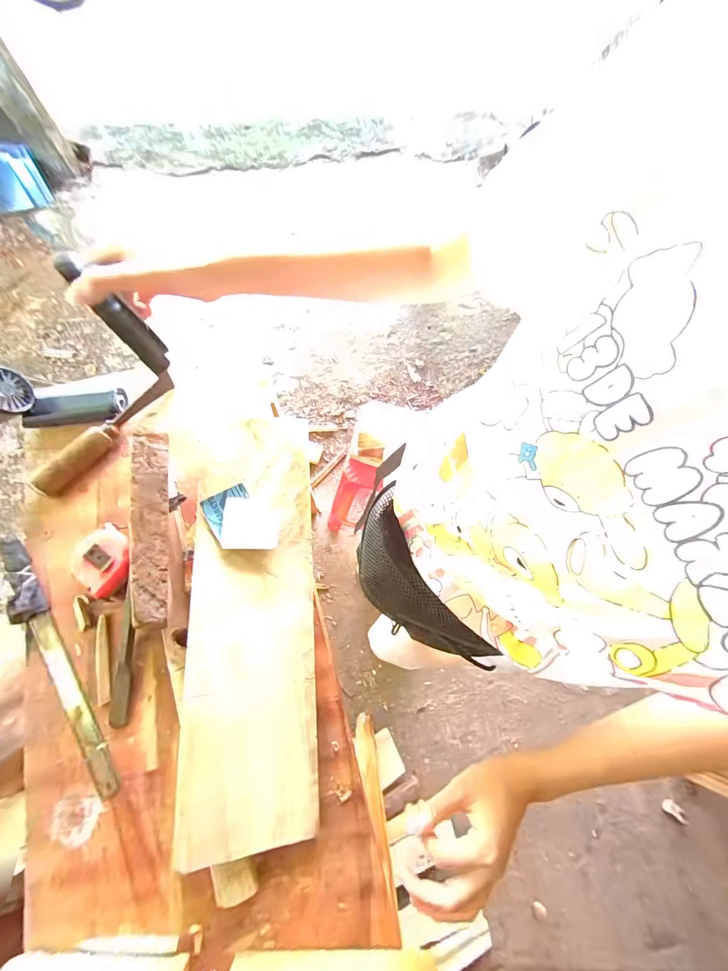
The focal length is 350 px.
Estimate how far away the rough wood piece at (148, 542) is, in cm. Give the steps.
Edges: (148, 434), (148, 627)
Real size parallel to the image plane ≈ 21.1 cm
Size in pixels = 627 - 434 = 193 px
Distance from the camera = focal length × real size / size in pixels = 350 × 21.1 / 193 = 38.3 cm
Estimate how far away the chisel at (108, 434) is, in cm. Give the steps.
Edges: (37, 492), (170, 377)
Real size parallel to the image plane ≈ 23.1 cm
Size in pixels = √((170 - 37)² + (492 - 377)²) = 176 px
Distance from the camera = focal length × real size / size in pixels = 350 × 23.1 / 176 = 45.9 cm
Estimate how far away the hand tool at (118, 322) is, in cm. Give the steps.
Edges: (57, 254), (168, 367)
Real size parallel to the image plane ≈ 14.4 cm
Size in pixels = √((168 - 57)² + (367 - 254)²) = 158 px
Distance from the camera = focal length × real size / size in pixels = 350 × 14.4 / 158 = 31.9 cm
